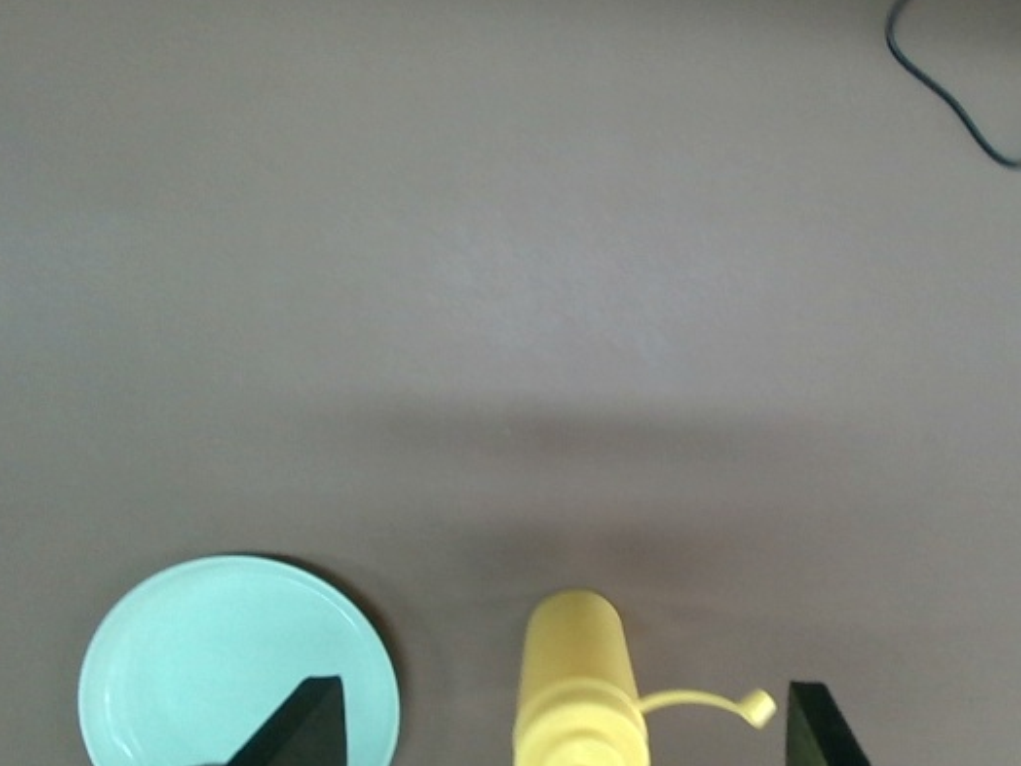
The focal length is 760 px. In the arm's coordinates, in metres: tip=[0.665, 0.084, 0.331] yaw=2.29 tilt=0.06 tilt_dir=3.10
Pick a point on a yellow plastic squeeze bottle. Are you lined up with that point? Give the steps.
Yellow plastic squeeze bottle: pixel (581, 733)
Spot straight below the gripper: (580, 480)
Gap right in the picture ≈ 0.000 m
Gap up in the picture ≈ -0.091 m
Picture right, in the arm's axes = (cos(yaw), sin(yaw)) = (cos(2.29), sin(2.29)) = (-0.659, 0.752)
Picture up, in the arm's axes = (-sin(yaw), cos(yaw)) = (-0.752, -0.659)
Move = gap right × picture right + gap up × picture up = 0.000 × (-0.659, 0.752) + (-0.091) × (-0.752, -0.659) = (0.068, 0.060) m
Goal = tip + move = (0.665, 0.084) + (0.068, 0.060) = (0.733, 0.144) m
Distance to move = √(0.068² + 0.060²) = 0.091 m
Lined up (within 0.02 m)? 0.091 ≥ 0.02, so no
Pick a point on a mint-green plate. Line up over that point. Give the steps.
Mint-green plate: pixel (209, 646)
Spot straight below the gripper: (580, 480)
Gap right in the picture ≈ -0.244 m
Gap up in the picture ≈ -0.104 m
Picture right, in the arm's axes = (cos(yaw), sin(yaw)) = (cos(2.29), sin(2.29)) = (-0.659, 0.752)
Picture up, in the arm's axes = (-sin(yaw), cos(yaw)) = (-0.752, -0.659)
Move = gap right × picture right + gap up × picture up = -0.244 × (-0.659, 0.752) + (-0.104) × (-0.752, -0.659) = (0.239, -0.115) m
Goal = tip + move = (0.665, 0.084) + (0.239, -0.115) = (0.904, -0.031) m
Distance to move = √(0.239² + (-0.115)²) = 0.265 m
Lined up before moving (within 0.02 m)? 0.265 ≥ 0.02, so no
